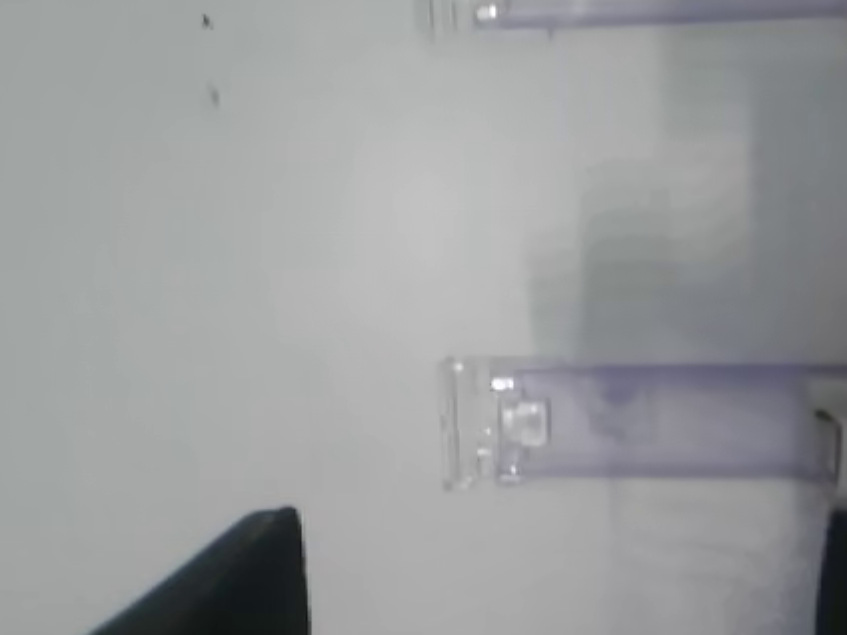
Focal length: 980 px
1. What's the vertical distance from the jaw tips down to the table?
6.7 inches
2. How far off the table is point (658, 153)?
0.0 inches
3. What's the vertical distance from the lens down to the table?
11.2 inches
